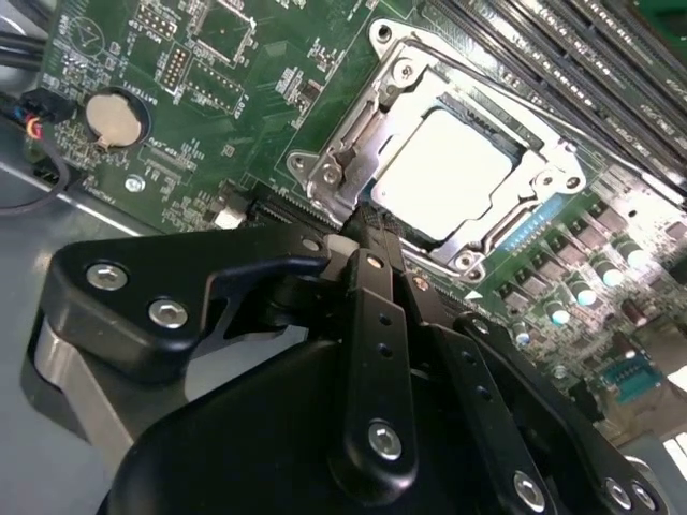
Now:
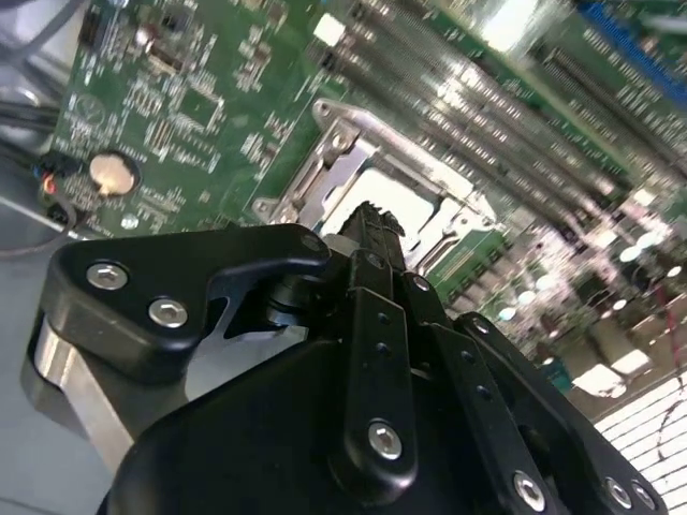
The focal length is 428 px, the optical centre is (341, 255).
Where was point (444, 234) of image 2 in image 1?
[521, 198]
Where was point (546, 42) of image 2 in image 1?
out of view
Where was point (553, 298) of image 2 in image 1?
[640, 280]
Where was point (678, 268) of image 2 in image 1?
out of view
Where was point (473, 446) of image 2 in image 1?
on the gripper
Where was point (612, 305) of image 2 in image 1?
out of view
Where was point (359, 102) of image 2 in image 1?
[429, 22]
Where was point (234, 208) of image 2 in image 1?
[264, 166]
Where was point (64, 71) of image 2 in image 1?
out of view
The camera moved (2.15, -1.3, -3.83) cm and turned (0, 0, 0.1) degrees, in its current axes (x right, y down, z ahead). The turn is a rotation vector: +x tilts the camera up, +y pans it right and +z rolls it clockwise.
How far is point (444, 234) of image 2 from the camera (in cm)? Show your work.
Same point in image 1: (521, 198)
Lens distortion: small
Corrected for the turn = (521, 198) rotated by (0, 0, -0.1) degrees = (521, 198)
Disparity in x = 521 - 444 = 77 px
Pixels from centre = 521 - 341 = 180 px
Depth = (focal length * move right - pixels from centre * move ahead) / disparity = (428 * 2.15 - 180 * (-3.83)) / 77 = (920.2 - (-689.4)) / 77 = 1609.6 / 77 = 20.9 cm
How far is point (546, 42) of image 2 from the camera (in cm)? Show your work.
Same point in image 1: out of view, so can't triangulate
Depth by eye ≈ 16.2 cm
